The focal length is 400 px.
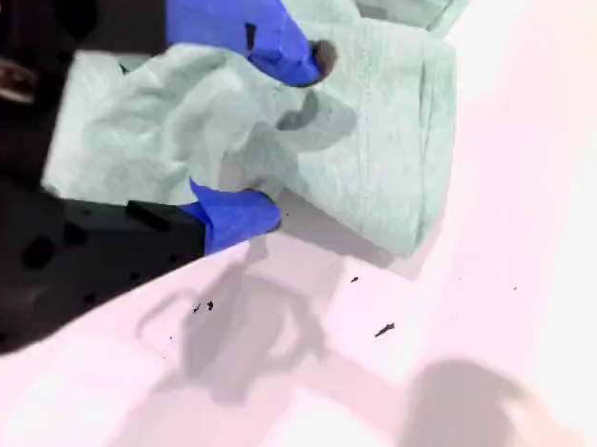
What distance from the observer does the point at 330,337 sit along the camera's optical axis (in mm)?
158

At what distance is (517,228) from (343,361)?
0.082 metres

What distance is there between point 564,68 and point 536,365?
10.9 centimetres

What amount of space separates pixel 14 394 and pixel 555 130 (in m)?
0.287

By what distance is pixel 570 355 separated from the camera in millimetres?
126

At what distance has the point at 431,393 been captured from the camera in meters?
0.140

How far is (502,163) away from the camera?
0.460 feet

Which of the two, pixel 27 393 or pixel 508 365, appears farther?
pixel 27 393

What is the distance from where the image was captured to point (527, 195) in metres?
0.136

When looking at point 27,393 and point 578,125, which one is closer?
point 578,125

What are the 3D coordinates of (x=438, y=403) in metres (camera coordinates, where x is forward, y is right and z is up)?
(0.139, 0.047, -0.067)

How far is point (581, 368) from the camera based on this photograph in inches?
4.88

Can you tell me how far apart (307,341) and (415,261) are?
55 mm

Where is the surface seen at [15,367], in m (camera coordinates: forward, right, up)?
(0.233, -0.150, -0.084)

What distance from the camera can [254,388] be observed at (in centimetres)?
17.0

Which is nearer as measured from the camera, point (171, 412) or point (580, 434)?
point (580, 434)

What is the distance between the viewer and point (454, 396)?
0.449ft

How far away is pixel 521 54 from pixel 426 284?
0.097m

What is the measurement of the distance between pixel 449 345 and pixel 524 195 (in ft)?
0.204

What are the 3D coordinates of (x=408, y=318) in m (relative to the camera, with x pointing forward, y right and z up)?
(0.148, 0.040, -0.038)

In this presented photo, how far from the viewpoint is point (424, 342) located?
143 mm
